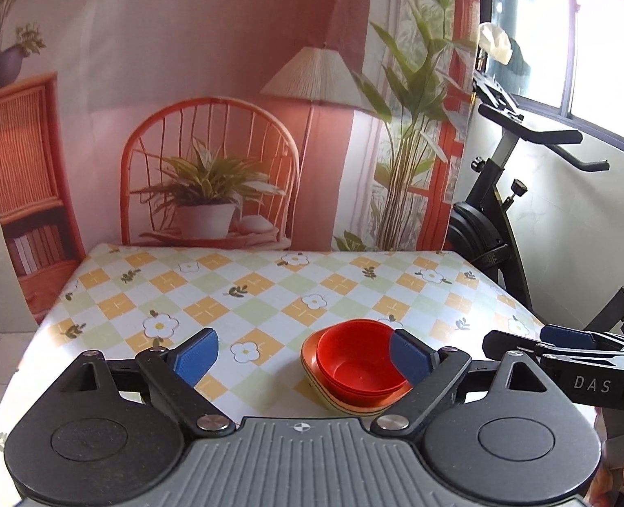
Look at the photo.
In the real scene, the surface at (314, 113) and the surface at (91, 115) are separated by 48.1cm, point to point.
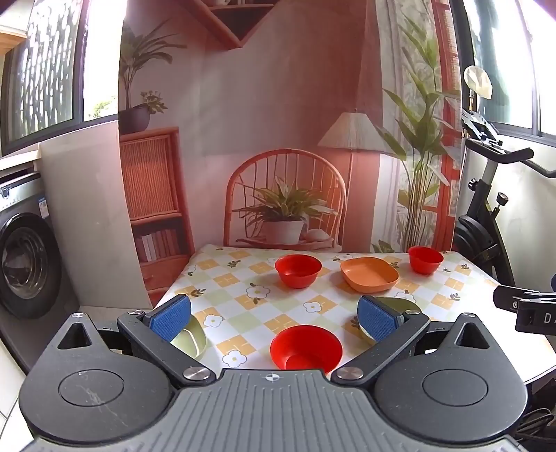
In the real scene, the surface at (364, 130) and the surface at (193, 413) are separated by 88.1cm, point to point.
